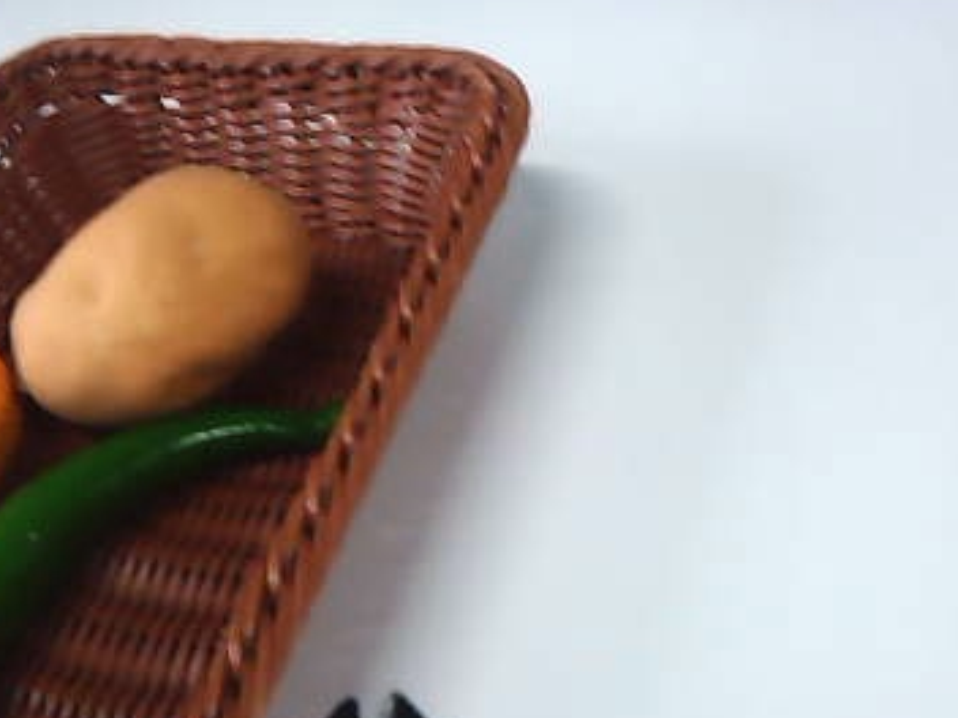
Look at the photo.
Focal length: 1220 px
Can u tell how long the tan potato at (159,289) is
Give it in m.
0.088 m
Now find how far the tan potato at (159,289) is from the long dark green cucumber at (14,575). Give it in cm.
8.4 cm
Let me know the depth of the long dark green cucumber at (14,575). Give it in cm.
31.6 cm
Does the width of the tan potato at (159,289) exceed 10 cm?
no
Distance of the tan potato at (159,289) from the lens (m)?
0.327 m
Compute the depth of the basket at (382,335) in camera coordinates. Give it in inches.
12.2 in
